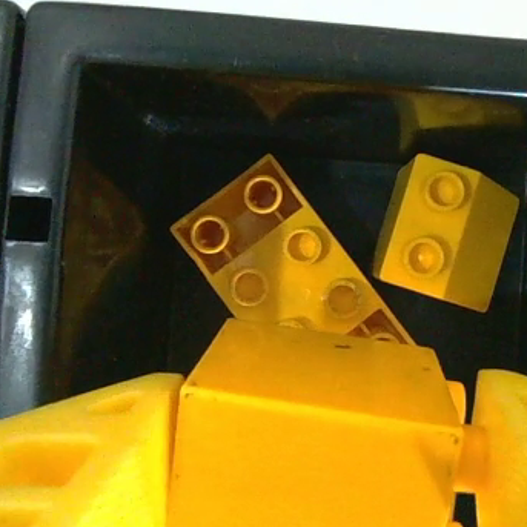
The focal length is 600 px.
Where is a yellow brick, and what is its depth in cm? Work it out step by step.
Position in the image: (308, 481)
Endpoints: (172, 451), (457, 482)
Size in pixels = √((457 − 172)² + (482 − 451)²) = 287 px
Real size ≈ 3.8 cm
Depth = focal length × real size ÷ size in pixels = 600 × 3.8 ÷ 287 = 7.9 cm
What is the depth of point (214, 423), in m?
0.078
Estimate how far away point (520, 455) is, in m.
0.073
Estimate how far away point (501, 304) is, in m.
0.168
